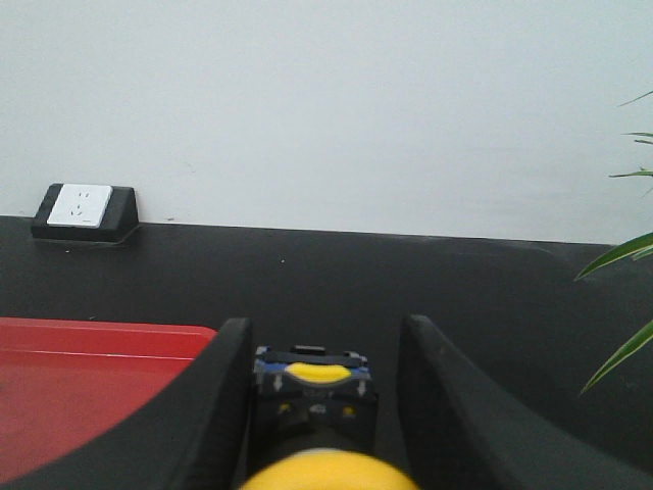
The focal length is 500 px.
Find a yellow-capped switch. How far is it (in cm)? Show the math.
Position in the image: (313, 373)
Edge pixels: (288, 371), (350, 375)
Size in the image = √((350 - 288)² + (375 - 371)²) = 62 px
True size ≈ 1.3 cm
Distance from the camera = focal length · true size / size in the image = 500 · 1.3 / 62 = 10.5 cm
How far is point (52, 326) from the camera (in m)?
0.578
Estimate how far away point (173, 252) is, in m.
0.826
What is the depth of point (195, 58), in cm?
80.8
